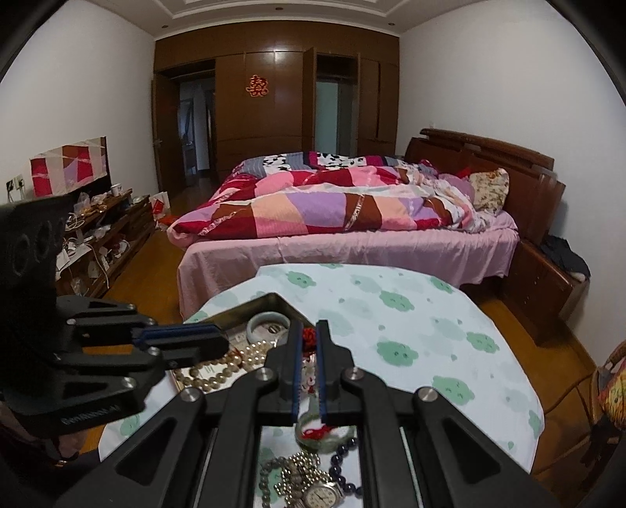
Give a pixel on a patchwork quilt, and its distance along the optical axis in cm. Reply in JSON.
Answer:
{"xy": [332, 207], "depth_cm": 99.6}

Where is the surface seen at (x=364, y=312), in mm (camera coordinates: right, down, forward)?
(100, 78, 398)

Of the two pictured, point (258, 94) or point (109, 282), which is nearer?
point (109, 282)

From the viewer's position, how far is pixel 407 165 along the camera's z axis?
6.240ft

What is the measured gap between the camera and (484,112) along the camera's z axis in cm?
138.2

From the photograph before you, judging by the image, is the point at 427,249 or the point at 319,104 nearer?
the point at 427,249

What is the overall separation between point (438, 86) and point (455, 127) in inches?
24.84

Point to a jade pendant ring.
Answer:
(324, 431)

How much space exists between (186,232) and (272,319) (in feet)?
2.452

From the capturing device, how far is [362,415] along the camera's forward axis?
0.212 feet

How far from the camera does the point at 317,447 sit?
0.203 metres

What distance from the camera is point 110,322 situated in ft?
0.365

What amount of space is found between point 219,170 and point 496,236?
3240 mm

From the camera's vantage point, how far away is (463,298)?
41.0 centimetres

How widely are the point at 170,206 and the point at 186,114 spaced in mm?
1989

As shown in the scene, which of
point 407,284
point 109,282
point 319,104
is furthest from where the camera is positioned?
point 319,104

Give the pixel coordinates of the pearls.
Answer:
(219,369)

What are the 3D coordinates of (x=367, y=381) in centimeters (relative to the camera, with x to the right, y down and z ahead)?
(2.1, 3.9, 7.4)

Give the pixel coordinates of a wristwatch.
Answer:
(320,494)

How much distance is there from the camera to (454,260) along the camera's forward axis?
1056mm

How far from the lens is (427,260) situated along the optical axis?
1.034 m

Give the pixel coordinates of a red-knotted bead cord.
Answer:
(309, 338)
